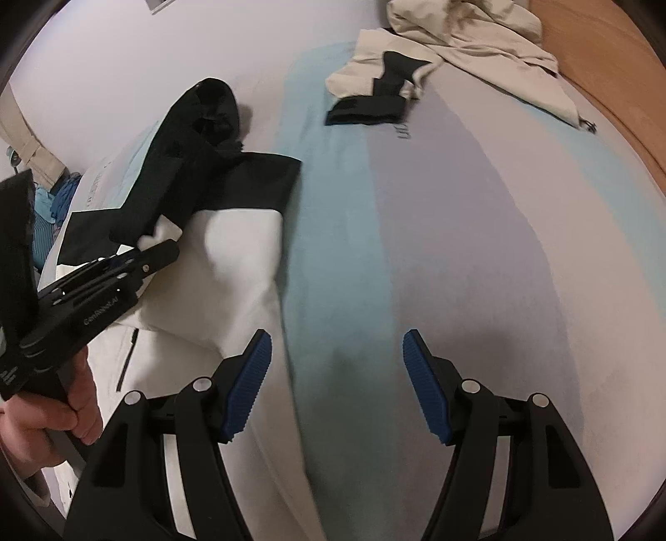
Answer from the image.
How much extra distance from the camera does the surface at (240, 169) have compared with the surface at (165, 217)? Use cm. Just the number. 8
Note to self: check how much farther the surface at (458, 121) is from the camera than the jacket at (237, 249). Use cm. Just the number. 8
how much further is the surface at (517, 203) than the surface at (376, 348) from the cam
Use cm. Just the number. 3
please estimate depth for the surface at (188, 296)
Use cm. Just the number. 20
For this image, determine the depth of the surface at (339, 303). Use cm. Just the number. 20
